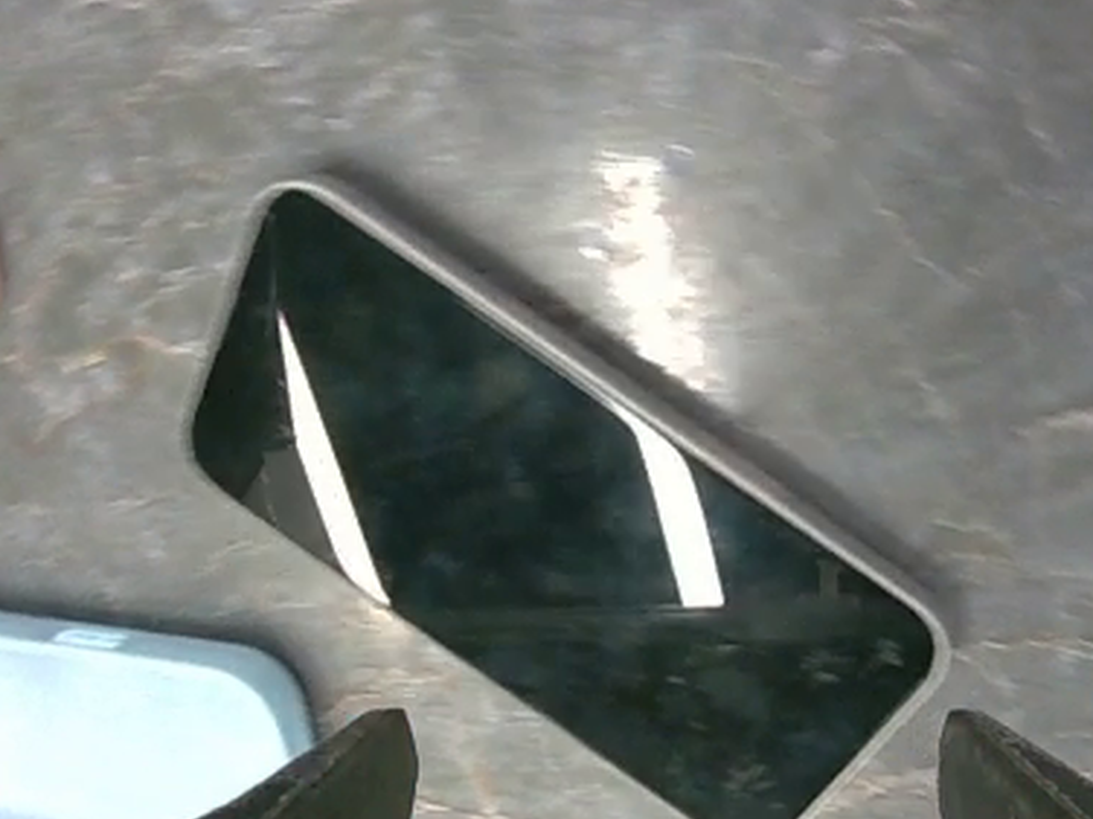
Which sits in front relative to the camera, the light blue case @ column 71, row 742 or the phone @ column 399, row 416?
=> The phone.
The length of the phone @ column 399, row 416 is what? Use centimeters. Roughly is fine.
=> About 14cm.
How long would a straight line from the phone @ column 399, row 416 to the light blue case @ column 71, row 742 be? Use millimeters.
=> About 153mm.
